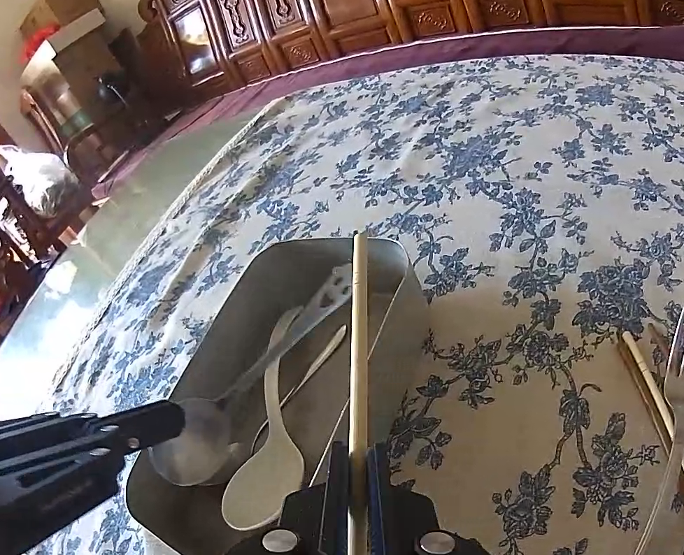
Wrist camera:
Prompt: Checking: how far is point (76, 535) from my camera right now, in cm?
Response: 26.4 centimetres.

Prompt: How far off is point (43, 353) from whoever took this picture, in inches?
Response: 20.1 inches.

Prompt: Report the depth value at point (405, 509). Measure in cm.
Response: 8.4 centimetres.

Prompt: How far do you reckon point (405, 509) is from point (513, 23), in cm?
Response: 129.2 centimetres.

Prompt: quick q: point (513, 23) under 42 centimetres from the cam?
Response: No.

